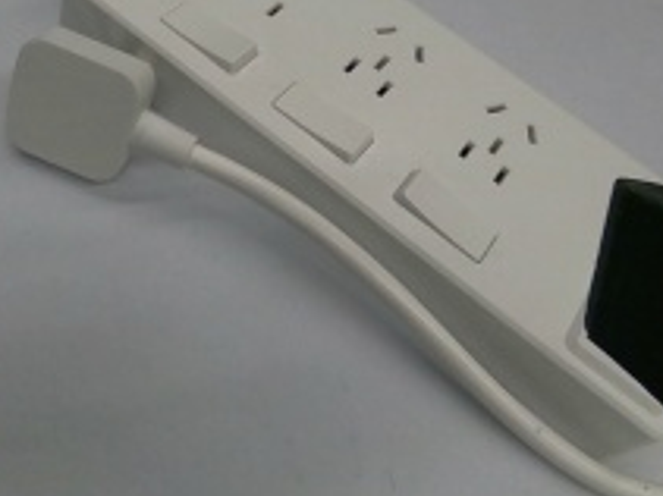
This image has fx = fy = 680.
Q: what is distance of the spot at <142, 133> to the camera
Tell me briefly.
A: Around 7.1 inches.
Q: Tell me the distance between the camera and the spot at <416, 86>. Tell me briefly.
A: About 8.7 inches.
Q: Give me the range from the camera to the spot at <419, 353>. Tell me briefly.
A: Roughly 8.1 inches.
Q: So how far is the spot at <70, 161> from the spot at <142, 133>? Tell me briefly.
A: My estimate is 0.9 inches.
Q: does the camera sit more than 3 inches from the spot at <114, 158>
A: yes
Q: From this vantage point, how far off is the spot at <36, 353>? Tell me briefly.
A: It's 6.5 inches away.
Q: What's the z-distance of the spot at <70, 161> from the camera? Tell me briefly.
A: The camera is 7.3 inches from the spot at <70, 161>.
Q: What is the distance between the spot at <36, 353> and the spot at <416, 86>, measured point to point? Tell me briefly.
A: It's about 5.5 inches.
